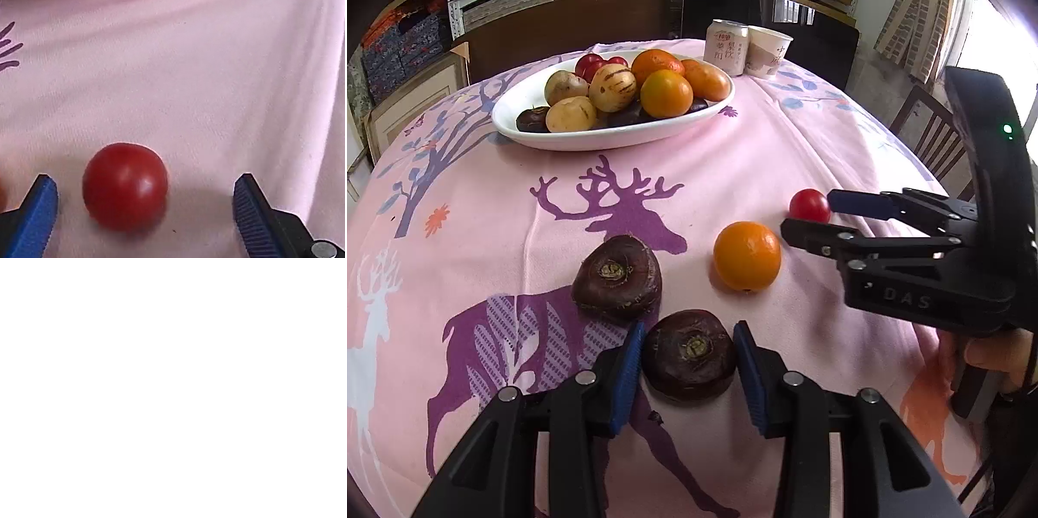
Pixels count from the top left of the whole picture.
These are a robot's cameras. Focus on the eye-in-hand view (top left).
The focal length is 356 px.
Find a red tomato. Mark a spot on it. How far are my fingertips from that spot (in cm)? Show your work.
Where the fingertips would meet: pixel (150, 188), depth ≈ 12.9 cm
Red tomato: pixel (125, 186), depth ≈ 10.9 cm
Forward = object depth - fingertip depth = 10.9 - 12.9 = -2.0 cm
Right of the fingertips ≈ -0.8 cm
Down from the fingertips ≈ -0.7 cm
Total distance = √(forward² + right² + down²) = √((-2.0)² + (-0.8)² + (-0.7)²) = 2.3 cm
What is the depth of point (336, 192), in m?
0.118
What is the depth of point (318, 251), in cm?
7.2
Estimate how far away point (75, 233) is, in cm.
12.2
